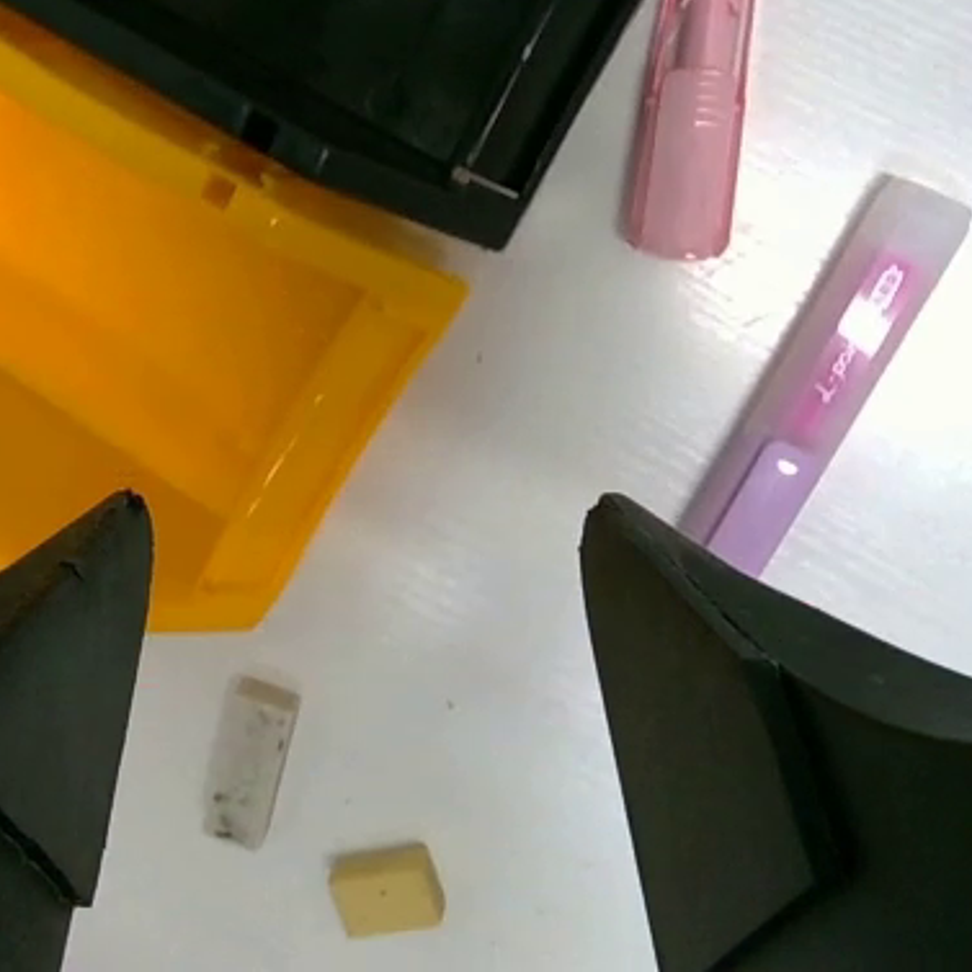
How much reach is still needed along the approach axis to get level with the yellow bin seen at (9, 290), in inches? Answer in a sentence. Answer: In the pointing direction, the distance still to close between the jaws and the yellow bin seen at (9, 290) is 5.8 inches.
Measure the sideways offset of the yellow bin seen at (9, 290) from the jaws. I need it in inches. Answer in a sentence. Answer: Lining my fingers up with the yellow bin seen at (9, 290) takes a sideways move of 4.5 inches to the left.
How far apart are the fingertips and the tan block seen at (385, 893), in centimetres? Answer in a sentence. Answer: The Euclidean distance from the gripper fingertips to the tan block seen at (385, 893) is 22.8 centimetres.
